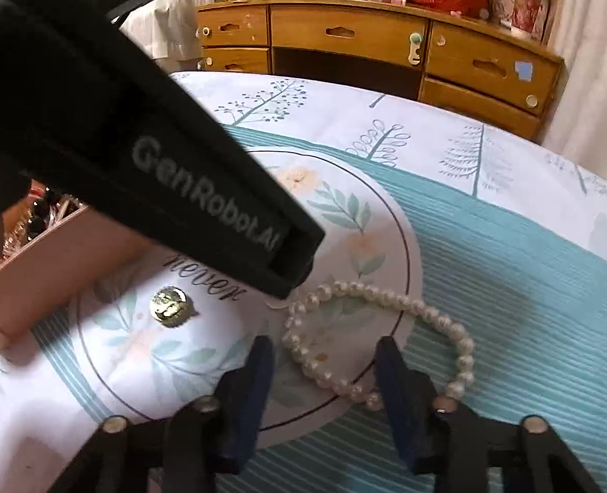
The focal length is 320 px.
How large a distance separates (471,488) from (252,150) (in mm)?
236

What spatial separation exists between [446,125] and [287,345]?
0.248 meters

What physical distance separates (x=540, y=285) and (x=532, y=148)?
183 millimetres

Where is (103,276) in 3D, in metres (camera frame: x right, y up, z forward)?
(-0.117, -0.016, 0.156)

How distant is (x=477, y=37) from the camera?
0.544 metres

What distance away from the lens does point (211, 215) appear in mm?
43

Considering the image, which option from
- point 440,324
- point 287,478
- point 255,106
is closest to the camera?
point 287,478

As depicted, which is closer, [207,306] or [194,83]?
[207,306]

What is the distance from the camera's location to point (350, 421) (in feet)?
0.350

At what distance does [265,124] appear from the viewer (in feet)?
0.850

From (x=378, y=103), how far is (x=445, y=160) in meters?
0.109

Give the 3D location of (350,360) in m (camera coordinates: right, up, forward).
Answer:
(0.019, -0.047, 0.123)

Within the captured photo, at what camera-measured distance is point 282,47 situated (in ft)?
2.808

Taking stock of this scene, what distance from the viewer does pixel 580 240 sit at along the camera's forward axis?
0.161 metres

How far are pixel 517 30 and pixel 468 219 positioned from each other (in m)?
0.896

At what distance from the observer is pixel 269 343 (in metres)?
0.108

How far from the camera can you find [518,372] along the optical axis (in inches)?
4.35

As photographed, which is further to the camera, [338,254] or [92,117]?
[338,254]

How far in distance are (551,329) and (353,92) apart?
0.948 ft

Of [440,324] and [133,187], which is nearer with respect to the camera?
[133,187]

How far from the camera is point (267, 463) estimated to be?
0.097 metres

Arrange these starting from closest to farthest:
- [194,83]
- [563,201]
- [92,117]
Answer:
1. [92,117]
2. [563,201]
3. [194,83]

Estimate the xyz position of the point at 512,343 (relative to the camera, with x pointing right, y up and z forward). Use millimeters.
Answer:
(99, -45, 120)
